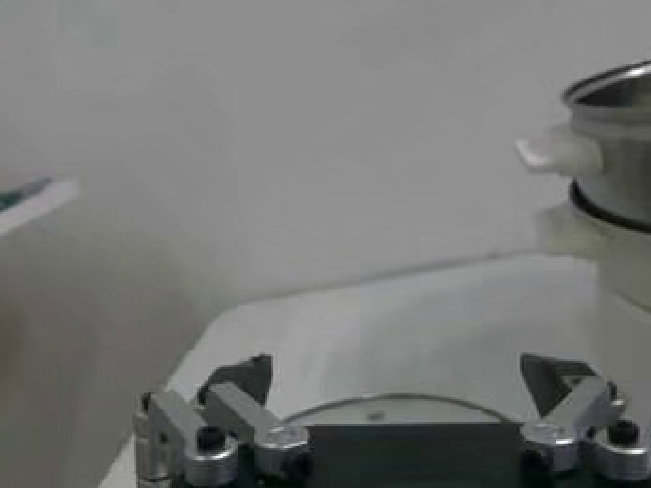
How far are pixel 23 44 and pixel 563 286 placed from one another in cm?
68.4

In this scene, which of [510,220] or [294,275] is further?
[294,275]

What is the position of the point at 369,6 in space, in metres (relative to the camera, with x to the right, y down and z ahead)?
(0.050, -0.265, 0.682)

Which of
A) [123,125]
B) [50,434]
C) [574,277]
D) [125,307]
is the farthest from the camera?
[50,434]

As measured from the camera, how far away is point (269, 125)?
29.27 inches

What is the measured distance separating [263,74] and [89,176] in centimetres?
26.2

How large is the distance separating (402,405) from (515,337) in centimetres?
13.6

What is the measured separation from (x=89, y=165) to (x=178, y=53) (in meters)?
0.185

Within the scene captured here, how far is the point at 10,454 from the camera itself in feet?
3.144

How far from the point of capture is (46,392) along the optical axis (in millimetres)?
913

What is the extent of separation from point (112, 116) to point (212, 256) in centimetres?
21.1

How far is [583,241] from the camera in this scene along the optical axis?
40.2cm

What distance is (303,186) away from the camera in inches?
29.97

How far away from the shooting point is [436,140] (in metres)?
0.720

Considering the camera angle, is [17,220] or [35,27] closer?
[17,220]

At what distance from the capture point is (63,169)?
80.1 centimetres

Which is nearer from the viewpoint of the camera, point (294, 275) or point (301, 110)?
point (301, 110)

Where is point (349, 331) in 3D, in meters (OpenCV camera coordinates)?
(0.026, 0.093, 0.665)

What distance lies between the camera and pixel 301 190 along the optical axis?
763 mm

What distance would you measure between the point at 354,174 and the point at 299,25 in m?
0.183

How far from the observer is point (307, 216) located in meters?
0.773

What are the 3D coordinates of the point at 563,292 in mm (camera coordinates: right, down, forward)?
(244, 49, 626)

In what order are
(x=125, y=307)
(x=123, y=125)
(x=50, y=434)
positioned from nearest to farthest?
(x=123, y=125), (x=125, y=307), (x=50, y=434)
